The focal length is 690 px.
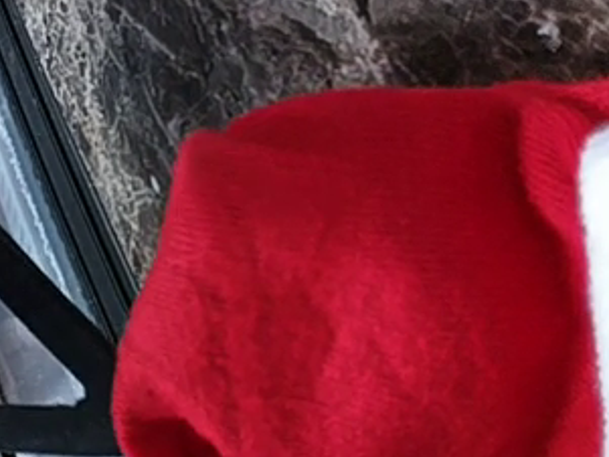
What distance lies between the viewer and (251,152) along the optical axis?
0.231ft

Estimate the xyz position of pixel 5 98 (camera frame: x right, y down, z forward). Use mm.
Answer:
(-136, -62, 296)

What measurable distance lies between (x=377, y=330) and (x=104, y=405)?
8.2 centimetres

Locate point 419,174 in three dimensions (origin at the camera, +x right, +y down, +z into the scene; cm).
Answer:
(1.1, -0.5, 6.8)

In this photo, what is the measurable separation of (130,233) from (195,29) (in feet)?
0.256

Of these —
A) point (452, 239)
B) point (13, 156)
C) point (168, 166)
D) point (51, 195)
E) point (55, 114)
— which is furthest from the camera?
point (13, 156)

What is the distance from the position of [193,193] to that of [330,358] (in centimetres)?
2.2

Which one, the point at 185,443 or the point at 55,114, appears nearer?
the point at 185,443

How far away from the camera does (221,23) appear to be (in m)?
0.131

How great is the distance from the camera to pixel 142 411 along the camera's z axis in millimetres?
78

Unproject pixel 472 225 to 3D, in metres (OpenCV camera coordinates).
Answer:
(0.017, 0.000, 0.067)

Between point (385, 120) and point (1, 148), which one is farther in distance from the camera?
point (1, 148)

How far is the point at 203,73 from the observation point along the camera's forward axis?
14.2 centimetres

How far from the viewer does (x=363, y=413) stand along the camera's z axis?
7.1cm

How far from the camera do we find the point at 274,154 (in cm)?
7.0

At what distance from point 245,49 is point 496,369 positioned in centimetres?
8.1

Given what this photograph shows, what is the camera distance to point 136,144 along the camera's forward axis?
18.1 centimetres

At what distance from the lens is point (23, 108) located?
0.271 meters

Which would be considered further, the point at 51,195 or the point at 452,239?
the point at 51,195

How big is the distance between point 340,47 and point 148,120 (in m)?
0.080

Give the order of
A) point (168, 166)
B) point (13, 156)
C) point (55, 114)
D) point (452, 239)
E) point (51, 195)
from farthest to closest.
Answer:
1. point (13, 156)
2. point (51, 195)
3. point (55, 114)
4. point (168, 166)
5. point (452, 239)

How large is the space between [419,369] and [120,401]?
36 mm

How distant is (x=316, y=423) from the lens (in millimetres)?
73
